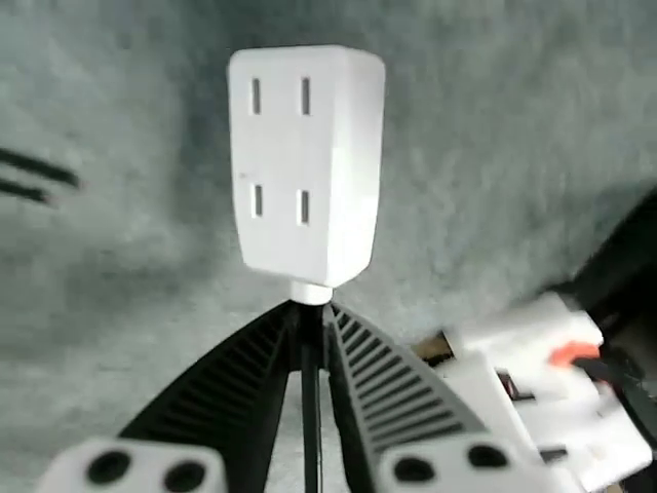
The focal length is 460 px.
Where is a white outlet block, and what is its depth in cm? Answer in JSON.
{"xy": [303, 165], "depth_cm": 9.6}
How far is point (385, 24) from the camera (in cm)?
11.4
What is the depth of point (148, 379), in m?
0.191
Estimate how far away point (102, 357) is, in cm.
17.4
